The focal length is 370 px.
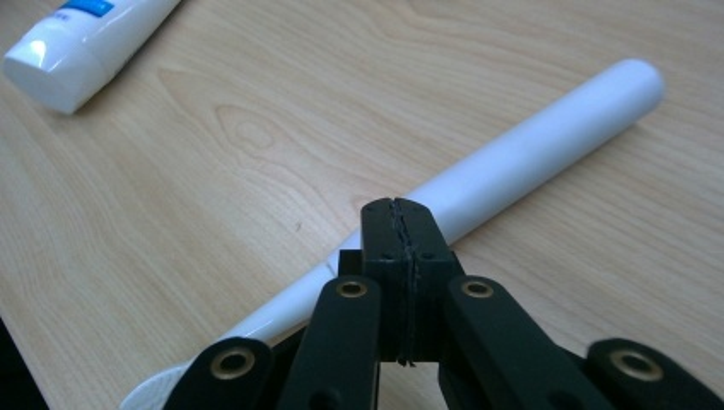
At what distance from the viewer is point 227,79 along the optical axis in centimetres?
20.9

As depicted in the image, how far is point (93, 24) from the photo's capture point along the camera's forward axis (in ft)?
0.661

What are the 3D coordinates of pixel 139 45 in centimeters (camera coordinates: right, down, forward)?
(-13.6, -9.9, 22.6)

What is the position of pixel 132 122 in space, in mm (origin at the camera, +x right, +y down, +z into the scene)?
(-125, -46, 202)

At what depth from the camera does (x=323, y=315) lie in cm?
6.5

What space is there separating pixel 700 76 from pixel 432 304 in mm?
186

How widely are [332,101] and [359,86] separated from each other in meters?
0.017

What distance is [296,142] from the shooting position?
180 mm

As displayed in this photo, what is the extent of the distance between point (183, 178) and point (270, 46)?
0.096 m

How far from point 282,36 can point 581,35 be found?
0.165m

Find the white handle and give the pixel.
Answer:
(513, 168)

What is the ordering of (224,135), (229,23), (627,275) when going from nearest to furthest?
(627,275)
(224,135)
(229,23)

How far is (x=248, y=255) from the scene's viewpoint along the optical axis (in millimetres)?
154

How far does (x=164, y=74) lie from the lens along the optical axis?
0.219 metres

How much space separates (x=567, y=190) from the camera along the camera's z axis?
15.0cm

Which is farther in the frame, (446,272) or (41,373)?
(41,373)

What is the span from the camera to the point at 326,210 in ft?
0.524

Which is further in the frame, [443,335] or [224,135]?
[224,135]
